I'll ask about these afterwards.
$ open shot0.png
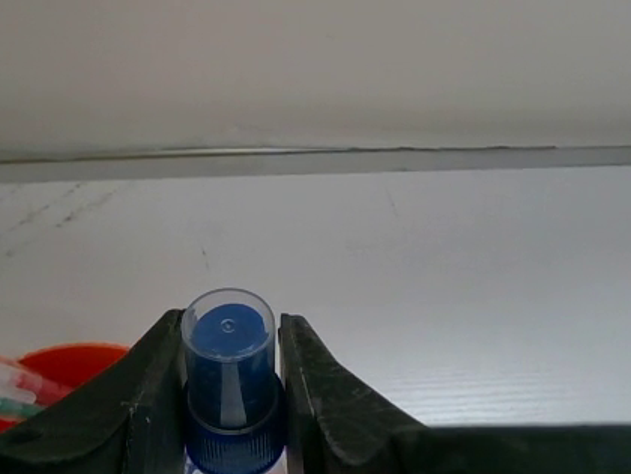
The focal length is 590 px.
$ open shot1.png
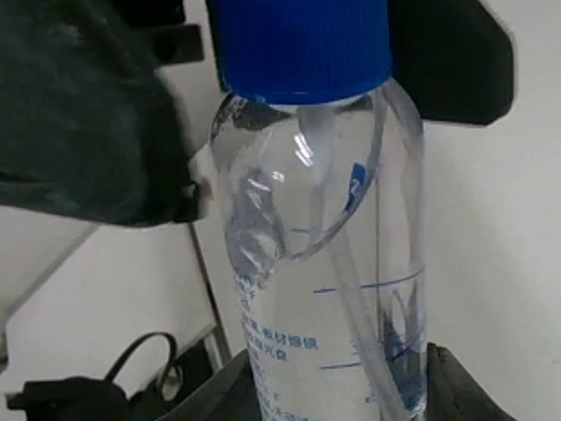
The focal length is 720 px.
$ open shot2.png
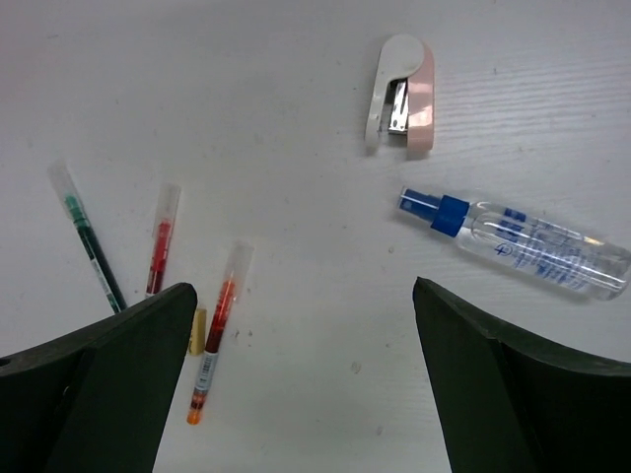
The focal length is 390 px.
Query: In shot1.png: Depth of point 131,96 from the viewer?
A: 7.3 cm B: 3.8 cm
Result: A: 7.3 cm
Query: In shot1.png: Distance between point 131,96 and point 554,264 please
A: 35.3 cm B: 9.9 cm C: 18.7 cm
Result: A: 35.3 cm
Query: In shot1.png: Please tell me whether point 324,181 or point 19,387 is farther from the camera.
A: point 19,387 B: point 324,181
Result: A: point 19,387
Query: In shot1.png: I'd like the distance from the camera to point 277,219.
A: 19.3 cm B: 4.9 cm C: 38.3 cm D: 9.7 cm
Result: D: 9.7 cm
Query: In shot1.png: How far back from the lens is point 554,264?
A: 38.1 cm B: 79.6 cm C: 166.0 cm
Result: A: 38.1 cm
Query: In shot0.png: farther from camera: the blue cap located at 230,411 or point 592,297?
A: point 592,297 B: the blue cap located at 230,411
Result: A: point 592,297
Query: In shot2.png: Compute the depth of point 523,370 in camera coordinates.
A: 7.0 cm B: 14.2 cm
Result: A: 7.0 cm
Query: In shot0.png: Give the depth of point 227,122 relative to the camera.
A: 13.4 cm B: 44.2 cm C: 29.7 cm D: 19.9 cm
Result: B: 44.2 cm
